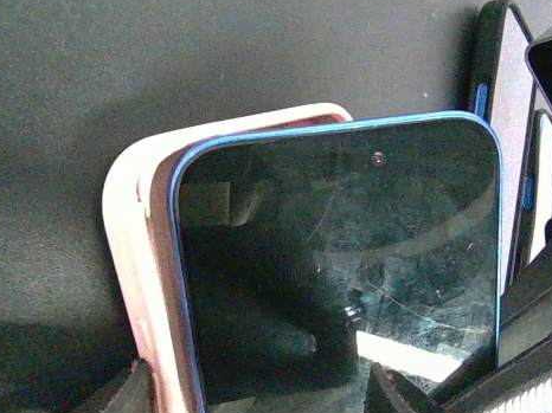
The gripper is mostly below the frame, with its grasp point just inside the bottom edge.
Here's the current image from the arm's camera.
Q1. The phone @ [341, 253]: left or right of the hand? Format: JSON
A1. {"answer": "right"}

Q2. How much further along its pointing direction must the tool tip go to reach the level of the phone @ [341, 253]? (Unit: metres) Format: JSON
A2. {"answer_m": 0.010}

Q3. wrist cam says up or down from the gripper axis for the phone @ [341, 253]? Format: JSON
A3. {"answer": "up"}

